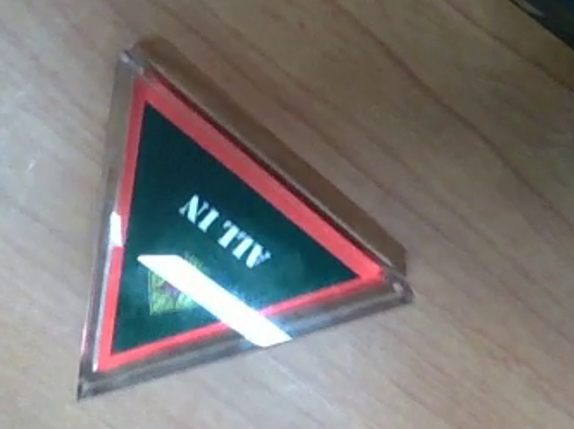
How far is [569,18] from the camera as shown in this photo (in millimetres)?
94

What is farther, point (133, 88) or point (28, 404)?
point (28, 404)

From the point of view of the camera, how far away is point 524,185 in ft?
0.428

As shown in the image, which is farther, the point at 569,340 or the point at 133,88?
the point at 569,340

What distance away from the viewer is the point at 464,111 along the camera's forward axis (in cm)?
12.5

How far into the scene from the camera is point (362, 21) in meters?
0.119

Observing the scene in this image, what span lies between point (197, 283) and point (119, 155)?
2.9 cm

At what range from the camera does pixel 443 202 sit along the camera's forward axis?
0.131 m

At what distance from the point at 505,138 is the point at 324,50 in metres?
0.038

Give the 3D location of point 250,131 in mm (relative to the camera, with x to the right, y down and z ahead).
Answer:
(-7, -15, 125)

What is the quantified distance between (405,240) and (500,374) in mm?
38

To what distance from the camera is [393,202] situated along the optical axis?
13.1cm

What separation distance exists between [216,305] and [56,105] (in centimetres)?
4.9

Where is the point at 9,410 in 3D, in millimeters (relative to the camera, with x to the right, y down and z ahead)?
(-60, 43, 144)

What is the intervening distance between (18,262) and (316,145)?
0.063 metres

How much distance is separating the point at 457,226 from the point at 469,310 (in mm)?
19

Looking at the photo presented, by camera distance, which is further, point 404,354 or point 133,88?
point 404,354

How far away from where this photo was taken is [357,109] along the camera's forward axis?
124 millimetres

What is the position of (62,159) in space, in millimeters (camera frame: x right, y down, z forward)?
(-42, -10, 125)

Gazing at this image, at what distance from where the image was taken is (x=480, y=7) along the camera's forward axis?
0.390 ft

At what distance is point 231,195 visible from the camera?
127 millimetres
